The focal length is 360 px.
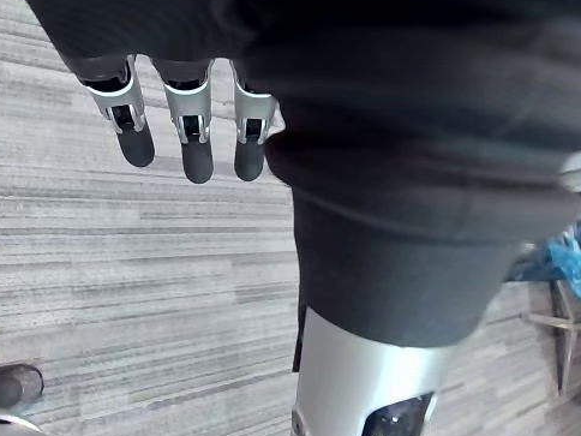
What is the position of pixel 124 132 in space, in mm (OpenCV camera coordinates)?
(-75, -38, 159)

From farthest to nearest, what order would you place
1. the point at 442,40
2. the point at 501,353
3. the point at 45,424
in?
the point at 501,353, the point at 45,424, the point at 442,40

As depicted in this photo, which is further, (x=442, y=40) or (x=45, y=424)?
(x=45, y=424)

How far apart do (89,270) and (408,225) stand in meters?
0.592

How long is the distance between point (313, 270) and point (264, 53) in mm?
43

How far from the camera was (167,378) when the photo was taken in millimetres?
579

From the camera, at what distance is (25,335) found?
1.592ft

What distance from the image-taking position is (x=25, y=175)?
1.703 ft

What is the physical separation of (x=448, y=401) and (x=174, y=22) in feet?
3.505

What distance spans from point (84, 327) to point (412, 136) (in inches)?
23.67

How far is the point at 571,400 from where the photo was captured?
1240 mm

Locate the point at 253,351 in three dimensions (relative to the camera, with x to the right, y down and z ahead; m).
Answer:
(-0.069, 0.248, 0.668)

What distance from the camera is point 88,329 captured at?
530 millimetres

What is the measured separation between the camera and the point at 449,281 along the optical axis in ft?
0.229

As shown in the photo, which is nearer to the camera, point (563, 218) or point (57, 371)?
point (563, 218)

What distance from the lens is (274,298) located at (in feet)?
2.334

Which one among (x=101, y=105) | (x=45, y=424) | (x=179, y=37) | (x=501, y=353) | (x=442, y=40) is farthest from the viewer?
(x=501, y=353)

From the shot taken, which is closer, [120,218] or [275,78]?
[275,78]

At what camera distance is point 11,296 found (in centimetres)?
48.5

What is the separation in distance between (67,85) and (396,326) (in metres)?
0.674

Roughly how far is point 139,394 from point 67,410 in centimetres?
10.0

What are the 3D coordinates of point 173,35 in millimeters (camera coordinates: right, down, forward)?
(-25, -39, 77)

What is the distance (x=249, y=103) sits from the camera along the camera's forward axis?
0.454 feet
